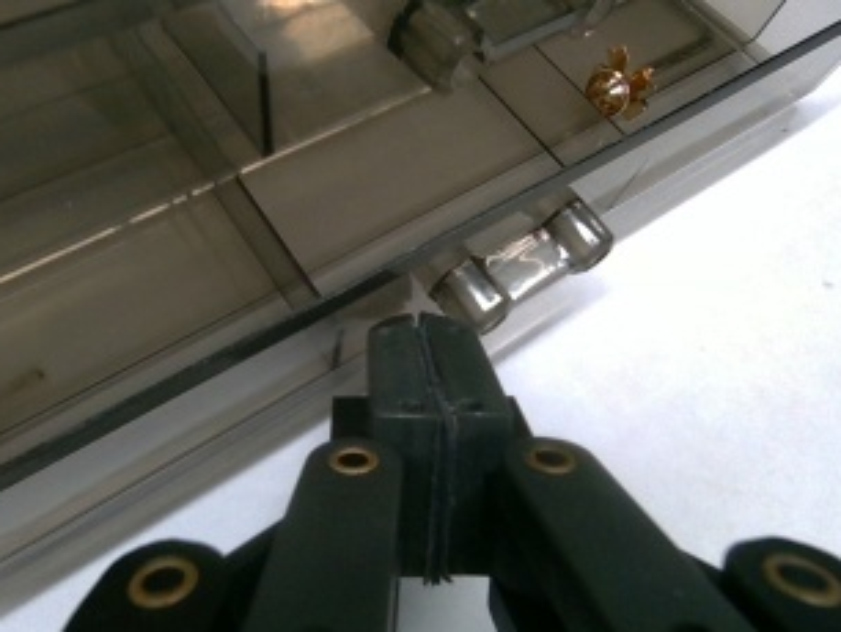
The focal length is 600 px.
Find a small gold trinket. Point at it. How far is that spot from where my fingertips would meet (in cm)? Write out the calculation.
Where the fingertips would meet: pixel (405, 369), depth ~ 11.4 cm
Small gold trinket: pixel (619, 89), depth ~ 14.4 cm
Forward = object depth - fingertip depth = 14.4 - 11.4 = 3.0 cm
Right of the fingertips ~ 5.5 cm
Down from the fingertips ~ -6.6 cm
Straight-line distance = sqrt(forward**2 + right**2 + down**2) = sqrt(3.0**2 + 5.5**2 + (-6.6)**2) = 9.1 cm
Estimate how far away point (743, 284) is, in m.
0.133
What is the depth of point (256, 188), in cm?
12.9
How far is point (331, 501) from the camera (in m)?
0.062
